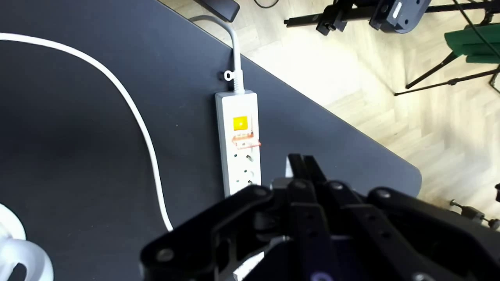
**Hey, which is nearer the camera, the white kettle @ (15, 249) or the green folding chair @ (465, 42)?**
The white kettle is closer to the camera.

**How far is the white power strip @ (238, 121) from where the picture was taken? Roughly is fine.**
Depth: 38 centimetres.

